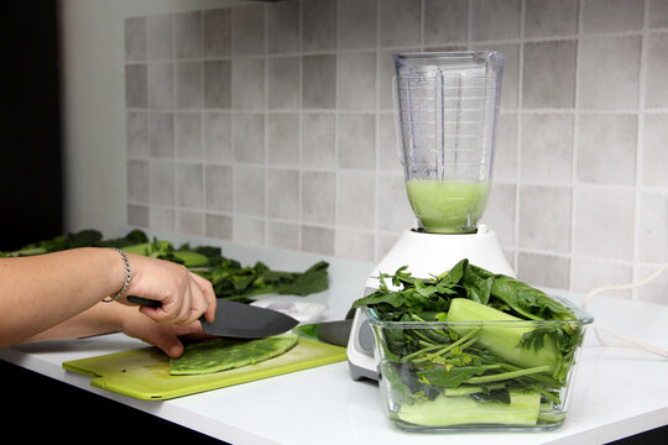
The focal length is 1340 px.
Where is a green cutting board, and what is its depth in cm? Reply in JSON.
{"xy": [165, 386], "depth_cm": 153.7}
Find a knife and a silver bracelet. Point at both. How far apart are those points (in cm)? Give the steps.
Knife: pixel (236, 319), depth ~ 169.9 cm
Silver bracelet: pixel (126, 277), depth ~ 153.2 cm
Gap across the image ~ 12.8 cm
Depth gap = 169.9 - 153.2 = 16.7 cm
Straight-line distance = sqrt(gap across the image**2 + depth gap**2) = sqrt(12.8**2 + 16.7**2) = 21.0 cm
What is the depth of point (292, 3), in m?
2.284
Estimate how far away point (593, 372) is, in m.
1.641
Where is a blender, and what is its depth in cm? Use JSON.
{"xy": [439, 172], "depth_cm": 171.8}
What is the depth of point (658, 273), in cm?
178.0
